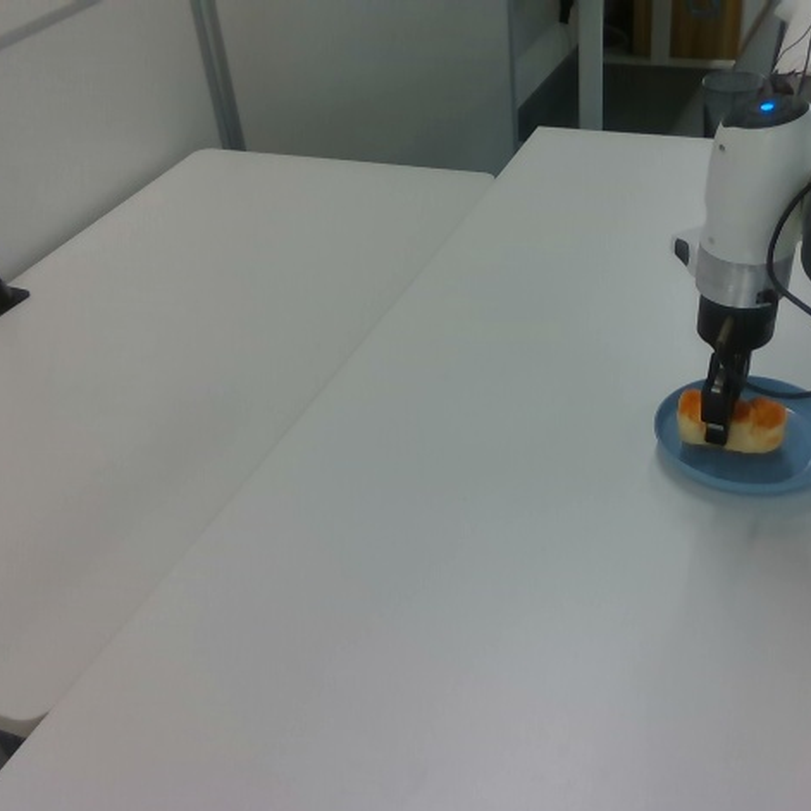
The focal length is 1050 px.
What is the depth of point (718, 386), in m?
1.02
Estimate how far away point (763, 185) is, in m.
0.90
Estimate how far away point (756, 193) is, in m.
0.90
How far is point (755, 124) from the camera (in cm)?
88.0
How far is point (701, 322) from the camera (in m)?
1.02
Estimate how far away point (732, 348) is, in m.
1.01
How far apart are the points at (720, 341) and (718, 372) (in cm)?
3.3
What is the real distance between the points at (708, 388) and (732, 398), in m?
0.05
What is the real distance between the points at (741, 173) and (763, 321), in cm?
15.9
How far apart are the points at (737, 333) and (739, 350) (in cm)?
2.0
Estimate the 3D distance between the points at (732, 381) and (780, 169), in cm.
23.0
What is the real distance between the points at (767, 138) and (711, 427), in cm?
31.8
